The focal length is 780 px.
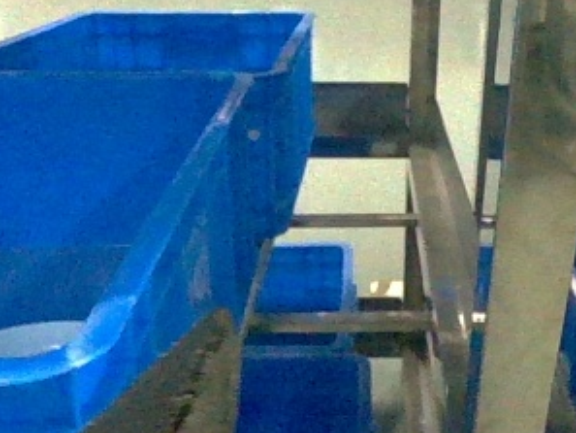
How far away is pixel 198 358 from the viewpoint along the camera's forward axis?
0.089 metres

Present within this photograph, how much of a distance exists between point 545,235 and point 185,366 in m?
0.266

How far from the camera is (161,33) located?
1093 millimetres

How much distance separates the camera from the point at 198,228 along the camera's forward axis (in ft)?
1.454

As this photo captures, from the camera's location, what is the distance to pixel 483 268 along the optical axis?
0.357 metres

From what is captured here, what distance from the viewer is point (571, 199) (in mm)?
313

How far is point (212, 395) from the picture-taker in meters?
0.088

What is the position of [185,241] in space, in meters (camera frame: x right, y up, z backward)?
(-0.051, -0.012, -0.409)

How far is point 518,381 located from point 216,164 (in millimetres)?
218

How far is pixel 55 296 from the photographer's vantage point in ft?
2.173

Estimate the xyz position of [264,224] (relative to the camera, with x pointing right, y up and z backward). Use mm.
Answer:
(-19, -6, -718)

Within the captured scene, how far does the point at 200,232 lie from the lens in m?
0.450

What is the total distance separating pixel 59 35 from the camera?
3.274 ft

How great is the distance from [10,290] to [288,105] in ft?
0.948

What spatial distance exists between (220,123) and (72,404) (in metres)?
0.267

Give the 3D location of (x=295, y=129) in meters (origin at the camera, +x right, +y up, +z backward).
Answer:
(0.010, 0.091, -0.808)

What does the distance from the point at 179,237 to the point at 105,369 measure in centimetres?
10.9
